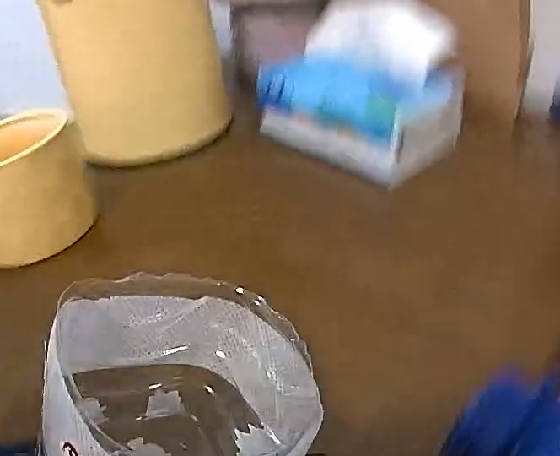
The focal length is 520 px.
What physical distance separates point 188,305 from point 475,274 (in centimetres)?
20.3

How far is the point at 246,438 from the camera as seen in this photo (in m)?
0.10

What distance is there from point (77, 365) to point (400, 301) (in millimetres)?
194

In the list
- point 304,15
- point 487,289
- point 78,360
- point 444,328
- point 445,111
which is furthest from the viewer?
point 304,15

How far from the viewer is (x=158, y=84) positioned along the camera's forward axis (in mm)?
384

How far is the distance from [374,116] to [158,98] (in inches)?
6.48

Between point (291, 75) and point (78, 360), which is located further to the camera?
point (291, 75)

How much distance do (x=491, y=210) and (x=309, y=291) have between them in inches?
5.85

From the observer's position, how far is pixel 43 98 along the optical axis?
983 mm

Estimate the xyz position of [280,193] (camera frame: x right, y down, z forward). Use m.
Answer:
(0.001, -0.023, 0.358)

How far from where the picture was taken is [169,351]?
0.372 ft

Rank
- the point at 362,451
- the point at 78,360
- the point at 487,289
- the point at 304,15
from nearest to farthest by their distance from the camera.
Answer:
the point at 78,360 → the point at 362,451 → the point at 487,289 → the point at 304,15

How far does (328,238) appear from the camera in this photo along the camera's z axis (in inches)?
12.36

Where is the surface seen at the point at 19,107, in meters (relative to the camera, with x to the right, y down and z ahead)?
(-0.565, -0.293, 1.047)

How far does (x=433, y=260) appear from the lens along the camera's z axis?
0.29 metres

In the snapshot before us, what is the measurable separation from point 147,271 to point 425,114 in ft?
0.71

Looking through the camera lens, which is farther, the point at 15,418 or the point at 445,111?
the point at 445,111

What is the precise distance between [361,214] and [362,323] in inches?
3.84

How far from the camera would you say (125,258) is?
0.31m

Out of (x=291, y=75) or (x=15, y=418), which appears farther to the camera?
(x=291, y=75)

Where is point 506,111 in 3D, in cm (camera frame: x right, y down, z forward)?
(22.0, -11.7, 46.0)

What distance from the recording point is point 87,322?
0.11 meters

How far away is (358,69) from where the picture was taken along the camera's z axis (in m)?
0.38
